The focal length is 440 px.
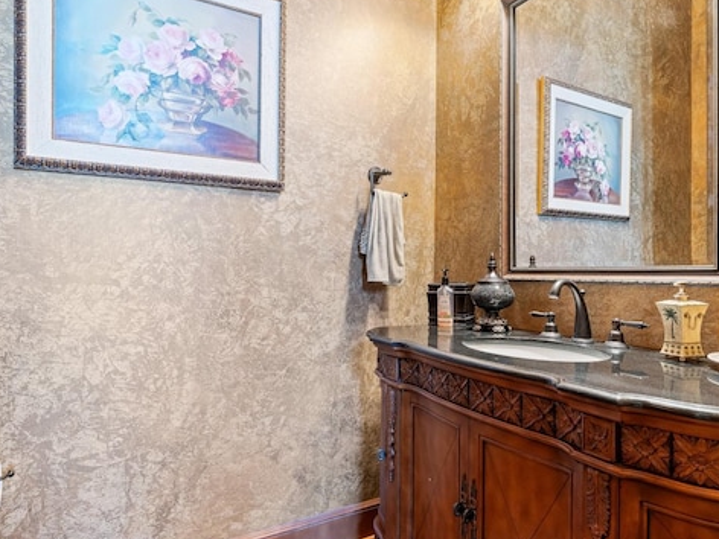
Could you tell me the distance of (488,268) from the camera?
178cm

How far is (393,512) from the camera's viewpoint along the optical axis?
1.47 m

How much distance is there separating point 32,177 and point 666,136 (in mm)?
1910

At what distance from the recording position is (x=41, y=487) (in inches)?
53.3

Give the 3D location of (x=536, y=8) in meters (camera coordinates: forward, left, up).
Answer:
(1.68, -0.67, 0.98)

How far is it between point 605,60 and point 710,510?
4.37ft

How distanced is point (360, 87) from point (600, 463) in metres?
1.64

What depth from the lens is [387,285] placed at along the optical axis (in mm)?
1963

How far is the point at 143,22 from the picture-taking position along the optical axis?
1.49m

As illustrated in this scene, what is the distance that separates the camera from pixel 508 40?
1.76 meters

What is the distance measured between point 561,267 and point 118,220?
1541 millimetres

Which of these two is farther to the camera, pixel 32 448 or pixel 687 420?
pixel 32 448

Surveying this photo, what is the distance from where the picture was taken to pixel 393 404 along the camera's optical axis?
4.82 ft

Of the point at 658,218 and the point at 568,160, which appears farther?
the point at 568,160

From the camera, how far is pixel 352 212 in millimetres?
1883

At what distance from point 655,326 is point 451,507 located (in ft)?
2.58

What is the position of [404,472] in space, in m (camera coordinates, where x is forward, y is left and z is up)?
(1.42, -0.15, -0.67)

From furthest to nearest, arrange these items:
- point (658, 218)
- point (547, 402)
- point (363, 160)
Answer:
point (363, 160) → point (658, 218) → point (547, 402)

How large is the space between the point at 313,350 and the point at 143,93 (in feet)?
3.66

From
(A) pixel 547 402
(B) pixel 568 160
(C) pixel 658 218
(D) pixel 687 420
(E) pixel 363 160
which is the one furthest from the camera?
(E) pixel 363 160

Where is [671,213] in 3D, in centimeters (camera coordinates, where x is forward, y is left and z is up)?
(127, -90, 16)

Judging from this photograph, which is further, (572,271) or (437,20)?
(437,20)

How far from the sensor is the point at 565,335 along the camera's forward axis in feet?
4.99
